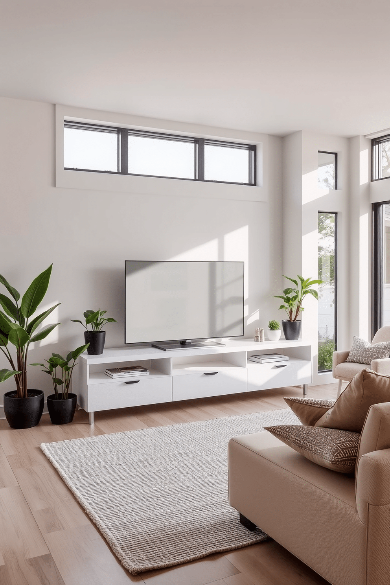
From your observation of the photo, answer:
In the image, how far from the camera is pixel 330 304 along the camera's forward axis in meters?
5.79

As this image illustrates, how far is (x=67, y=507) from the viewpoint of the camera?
8.82 feet

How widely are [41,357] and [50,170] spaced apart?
1.71 metres

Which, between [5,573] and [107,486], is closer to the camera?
[5,573]

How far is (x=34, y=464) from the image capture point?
330cm

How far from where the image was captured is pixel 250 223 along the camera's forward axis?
18.2ft

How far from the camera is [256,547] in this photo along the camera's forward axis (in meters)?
2.27

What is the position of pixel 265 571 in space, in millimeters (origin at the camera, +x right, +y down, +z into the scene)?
(294, 1169, 2086)

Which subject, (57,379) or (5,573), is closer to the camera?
(5,573)

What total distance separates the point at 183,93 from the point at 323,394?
10.8ft

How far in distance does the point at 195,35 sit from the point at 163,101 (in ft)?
4.26

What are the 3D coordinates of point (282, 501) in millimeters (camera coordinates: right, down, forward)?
(357, 850, 2020)

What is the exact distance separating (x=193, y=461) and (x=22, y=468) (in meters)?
1.11

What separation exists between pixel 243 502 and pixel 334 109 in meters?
3.77

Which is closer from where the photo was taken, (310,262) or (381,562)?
(381,562)

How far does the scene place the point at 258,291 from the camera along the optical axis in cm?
561

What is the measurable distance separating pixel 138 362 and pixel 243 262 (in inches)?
61.7

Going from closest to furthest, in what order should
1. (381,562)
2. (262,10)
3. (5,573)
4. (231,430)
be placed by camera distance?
(381,562)
(5,573)
(262,10)
(231,430)

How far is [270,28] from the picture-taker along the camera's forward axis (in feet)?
10.2

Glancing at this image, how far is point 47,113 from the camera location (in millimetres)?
4523

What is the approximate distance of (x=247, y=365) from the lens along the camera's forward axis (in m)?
4.99

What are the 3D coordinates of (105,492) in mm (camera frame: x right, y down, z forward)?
(-518, 1151, 2869)

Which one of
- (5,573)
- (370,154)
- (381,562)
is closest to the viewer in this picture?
(381,562)
